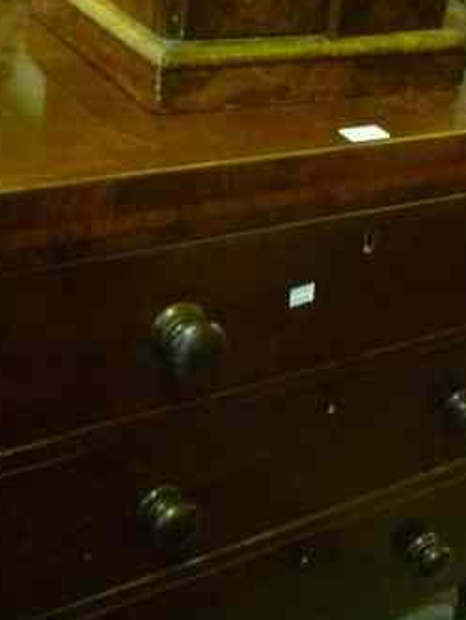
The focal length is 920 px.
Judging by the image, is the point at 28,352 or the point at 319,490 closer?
the point at 28,352

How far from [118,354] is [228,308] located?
0.11m

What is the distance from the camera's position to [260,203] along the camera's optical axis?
78cm

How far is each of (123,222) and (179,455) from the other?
0.28m

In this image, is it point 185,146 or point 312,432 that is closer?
point 185,146

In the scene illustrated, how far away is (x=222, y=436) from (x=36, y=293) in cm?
29

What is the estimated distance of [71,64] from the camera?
3.00 ft

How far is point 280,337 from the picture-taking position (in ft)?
2.90

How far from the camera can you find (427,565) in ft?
3.94

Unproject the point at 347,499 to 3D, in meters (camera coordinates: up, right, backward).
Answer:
(-0.23, 0.14, -1.10)

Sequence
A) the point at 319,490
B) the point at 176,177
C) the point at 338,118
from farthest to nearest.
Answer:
the point at 319,490, the point at 338,118, the point at 176,177

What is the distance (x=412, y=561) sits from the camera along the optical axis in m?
1.20

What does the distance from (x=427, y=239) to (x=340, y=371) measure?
0.54ft

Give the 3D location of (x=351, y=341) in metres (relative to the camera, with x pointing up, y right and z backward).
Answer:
(-0.03, 0.12, -0.94)

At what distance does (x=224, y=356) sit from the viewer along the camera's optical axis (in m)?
0.86

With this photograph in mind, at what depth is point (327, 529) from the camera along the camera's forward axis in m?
1.11

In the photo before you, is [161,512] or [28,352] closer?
[28,352]

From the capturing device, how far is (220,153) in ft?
2.48

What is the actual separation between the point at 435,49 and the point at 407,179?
0.19 metres

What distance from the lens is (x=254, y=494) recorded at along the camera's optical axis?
100cm

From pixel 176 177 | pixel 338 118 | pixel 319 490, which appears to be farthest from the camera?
pixel 319 490

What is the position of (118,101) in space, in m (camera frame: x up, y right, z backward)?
(0.19, -0.10, -0.84)

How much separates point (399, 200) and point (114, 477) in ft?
1.23
